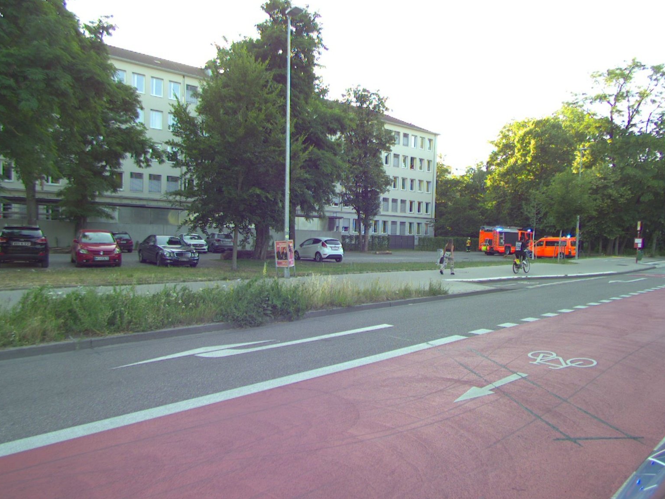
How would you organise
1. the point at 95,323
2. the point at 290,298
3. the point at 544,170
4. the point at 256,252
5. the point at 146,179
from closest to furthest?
1. the point at 95,323
2. the point at 290,298
3. the point at 256,252
4. the point at 146,179
5. the point at 544,170

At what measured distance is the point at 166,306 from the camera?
759 cm

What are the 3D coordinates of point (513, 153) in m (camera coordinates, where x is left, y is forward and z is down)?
(-29.67, 71.82, -15.19)

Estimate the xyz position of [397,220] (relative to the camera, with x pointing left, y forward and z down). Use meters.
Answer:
(-9.58, 64.38, -4.19)

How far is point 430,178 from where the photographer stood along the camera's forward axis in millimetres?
67826

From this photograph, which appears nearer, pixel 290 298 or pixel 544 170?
pixel 290 298

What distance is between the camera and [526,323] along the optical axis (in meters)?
8.36

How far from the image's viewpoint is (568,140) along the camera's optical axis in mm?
57177

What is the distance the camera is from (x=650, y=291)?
566 inches

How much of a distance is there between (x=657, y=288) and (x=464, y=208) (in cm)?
4671

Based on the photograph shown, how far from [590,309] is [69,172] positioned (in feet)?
93.8

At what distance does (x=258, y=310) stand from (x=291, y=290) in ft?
3.39

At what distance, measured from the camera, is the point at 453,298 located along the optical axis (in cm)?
1202

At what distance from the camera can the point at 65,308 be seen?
662 centimetres

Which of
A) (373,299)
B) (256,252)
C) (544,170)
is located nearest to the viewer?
(373,299)

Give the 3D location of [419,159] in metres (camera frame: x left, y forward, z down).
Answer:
(-13.29, 66.31, -13.29)

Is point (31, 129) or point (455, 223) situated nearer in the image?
point (31, 129)

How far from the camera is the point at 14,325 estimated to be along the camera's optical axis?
6052 millimetres

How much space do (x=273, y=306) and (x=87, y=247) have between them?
1281 centimetres

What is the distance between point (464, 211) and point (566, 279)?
4570 cm

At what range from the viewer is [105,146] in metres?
32.4

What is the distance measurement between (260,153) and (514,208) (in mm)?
56303
